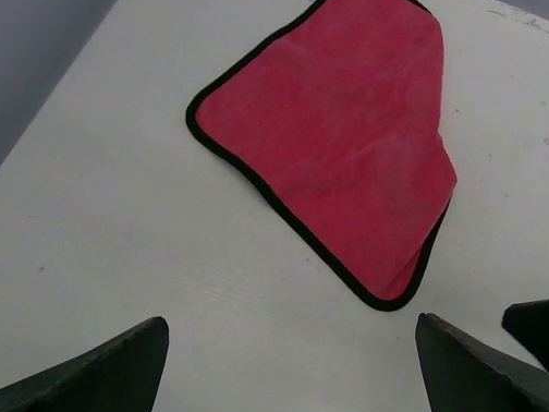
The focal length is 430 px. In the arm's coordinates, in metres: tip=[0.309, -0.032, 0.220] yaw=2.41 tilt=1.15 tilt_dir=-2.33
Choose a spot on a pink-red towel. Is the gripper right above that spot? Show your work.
Pink-red towel: at (325, 116)
Spot straight below the gripper: (284, 361)
Error right in the picture ≈ 0.034 m
Error up in the picture ≈ 0.232 m
Picture right, in the arm's axes = (cos(yaw), sin(yaw)) = (cos(2.41), sin(2.41)) = (-0.744, 0.668)
Picture up, in the arm's axes = (-sin(yaw), cos(yaw)) = (-0.668, -0.744)
Move = error right × picture right + error up × picture up = 0.034 × (-0.744, 0.668) + 0.232 × (-0.668, -0.744) = (-0.180, -0.150) m
Target = tip + move = (0.309, -0.032) + (-0.180, -0.150) = (0.129, -0.182) m
Distance to move = √((-0.180)² + (-0.150)²) = 0.234 m
Lined up (within 0.02 m)? 0.234 ≥ 0.02, so no
